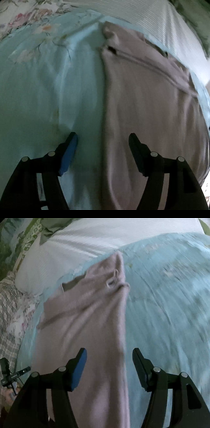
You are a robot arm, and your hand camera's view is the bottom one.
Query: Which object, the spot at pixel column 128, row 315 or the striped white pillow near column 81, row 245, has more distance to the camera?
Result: striped white pillow near column 81, row 245
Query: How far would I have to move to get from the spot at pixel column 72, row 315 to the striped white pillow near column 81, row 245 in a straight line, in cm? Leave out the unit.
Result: 39.7
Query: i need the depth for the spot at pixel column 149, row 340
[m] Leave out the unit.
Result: 0.146
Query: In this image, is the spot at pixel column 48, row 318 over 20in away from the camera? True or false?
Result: false
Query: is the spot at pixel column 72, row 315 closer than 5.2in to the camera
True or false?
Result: false
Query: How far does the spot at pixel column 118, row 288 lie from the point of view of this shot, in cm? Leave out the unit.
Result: 23.5
